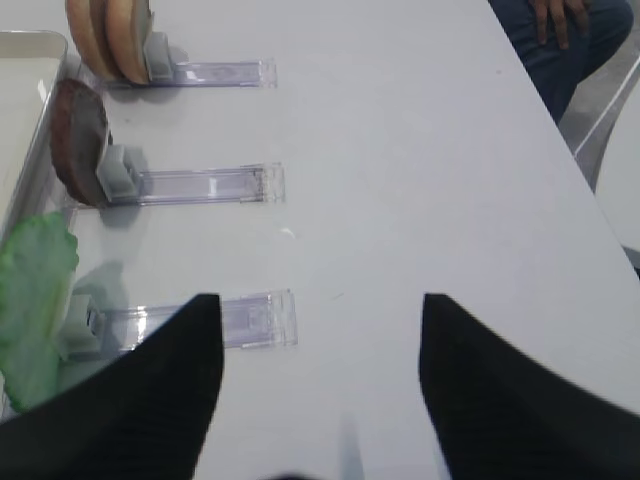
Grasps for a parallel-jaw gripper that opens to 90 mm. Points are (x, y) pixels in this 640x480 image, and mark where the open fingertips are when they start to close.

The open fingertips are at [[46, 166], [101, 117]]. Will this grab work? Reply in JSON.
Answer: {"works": false, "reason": "slips"}

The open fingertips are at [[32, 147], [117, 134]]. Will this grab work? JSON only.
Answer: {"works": true}

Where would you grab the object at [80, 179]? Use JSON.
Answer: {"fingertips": [[31, 129], [123, 139]]}

